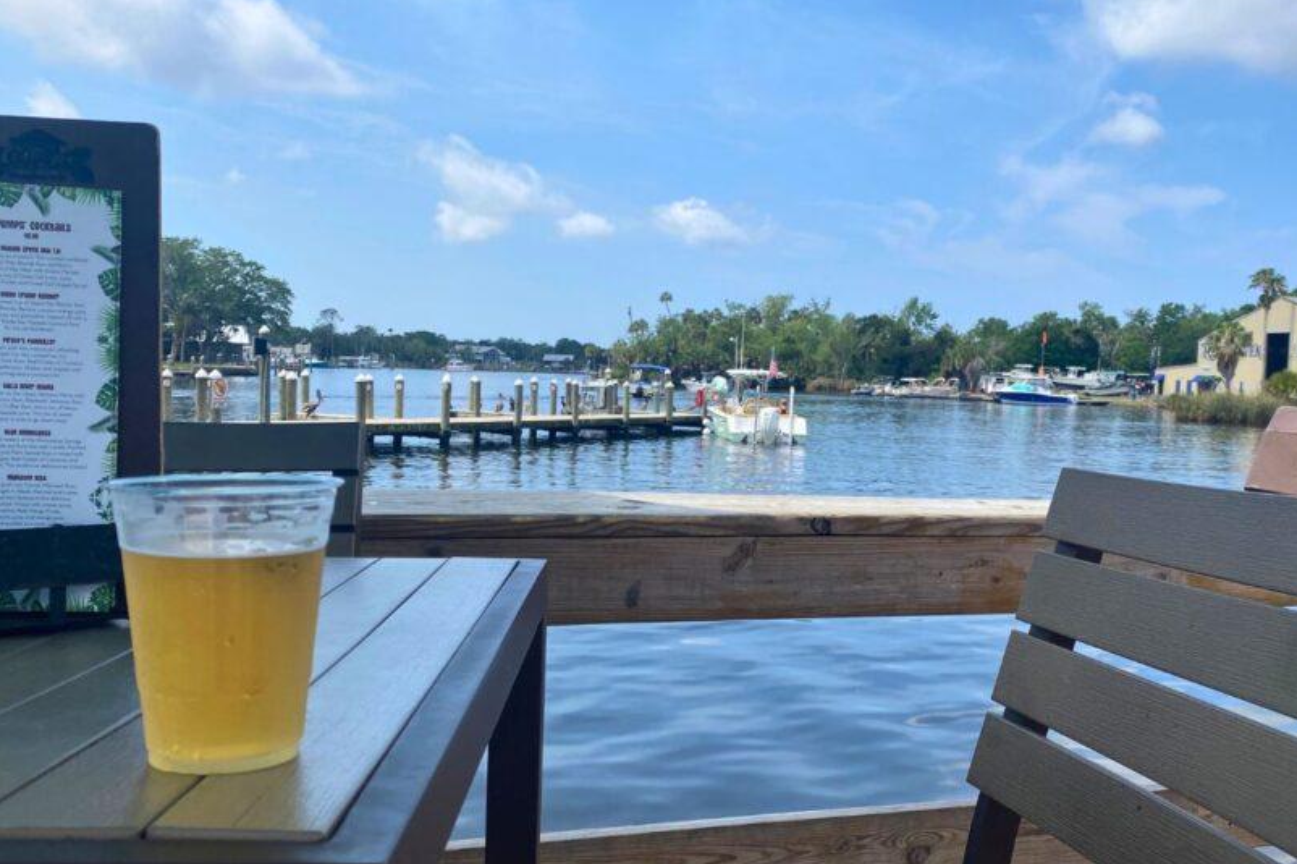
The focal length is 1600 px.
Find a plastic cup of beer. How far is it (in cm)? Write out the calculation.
Pixel: (222, 610)
Endpoints: (219, 770), (225, 474)
Size in pixels = sqrt((225 - 219)^2 + (770 - 474)^2) = 296 px
Real size: about 13.1 cm
Depth = focal length * real size / size in pixels = 1600 * 13.1 / 296 = 70.8 cm
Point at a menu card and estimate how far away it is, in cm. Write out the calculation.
Pixel: (23, 368)
Endpoints: (16, 605), (33, 185)
Size in pixels = sqrt((33 - 16)^2 + (605 - 185)^2) = 420 px
Real size: about 26.7 cm
Depth = focal length * real size / size in pixels = 1600 * 26.7 / 420 = 101.7 cm
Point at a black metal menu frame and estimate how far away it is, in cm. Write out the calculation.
Pixel: (136, 351)
Endpoints: (2, 630), (52, 122)
Size in pixels = sqrt((52 - 2)^2 + (630 - 122)^2) = 510 px
Real size: about 32.3 cm
Depth = focal length * real size / size in pixels = 1600 * 32.3 / 510 = 101.3 cm
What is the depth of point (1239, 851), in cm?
99.2
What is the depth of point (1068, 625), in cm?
121.2
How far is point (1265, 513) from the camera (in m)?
1.034
